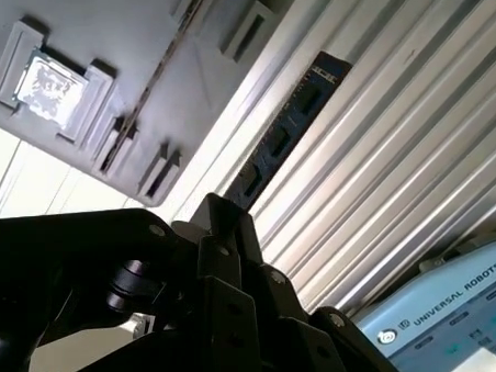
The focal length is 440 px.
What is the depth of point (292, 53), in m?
0.28
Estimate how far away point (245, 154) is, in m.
0.32
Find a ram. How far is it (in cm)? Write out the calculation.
Position in the image: (290, 127)
Endpoints: (236, 202), (336, 58)
Span in the image = sqrt((336 - 236)^2 + (202 - 58)^2) = 175 px
True span ≈ 5.6 cm
Distance = focal length * true span / span in the image = 440 * 5.6 / 175 = 14.1 cm
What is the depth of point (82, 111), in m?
0.28
